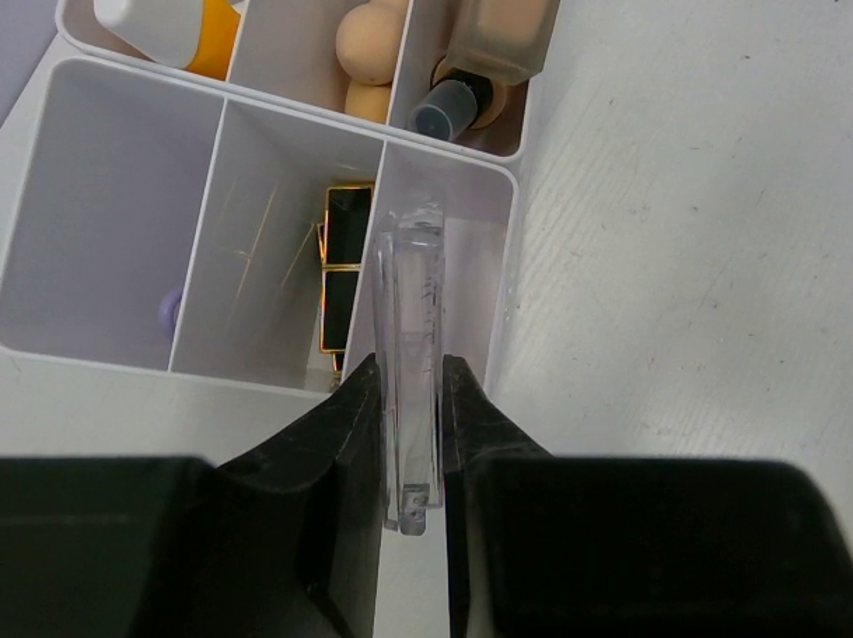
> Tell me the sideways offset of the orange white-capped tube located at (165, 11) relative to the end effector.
left by 79 mm
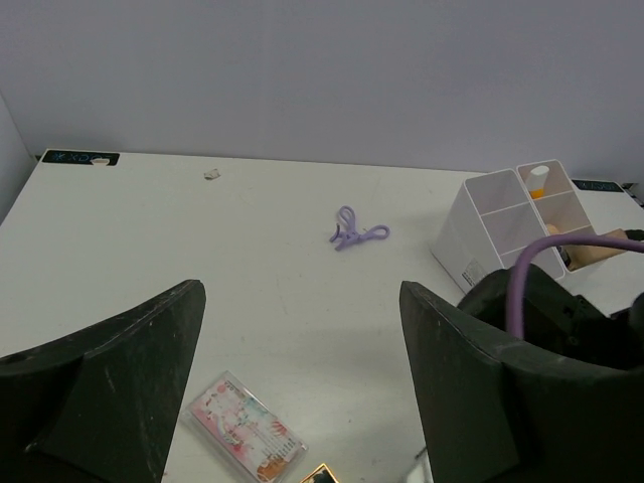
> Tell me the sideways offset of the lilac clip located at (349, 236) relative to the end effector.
right by 55 mm
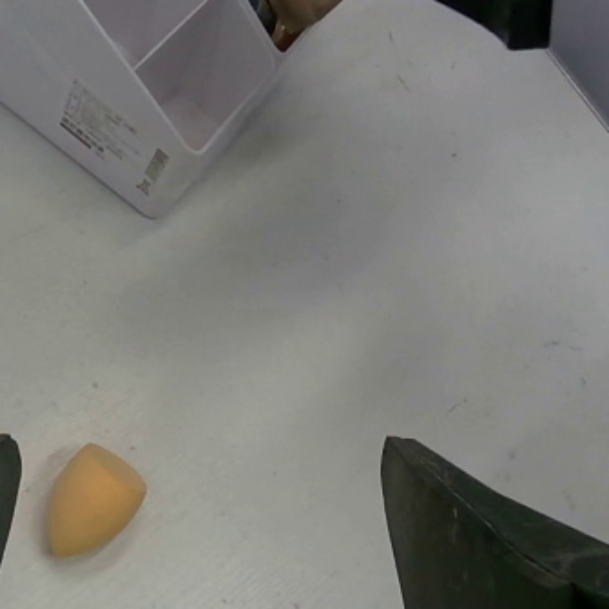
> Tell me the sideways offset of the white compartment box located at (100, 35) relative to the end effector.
left by 53 mm
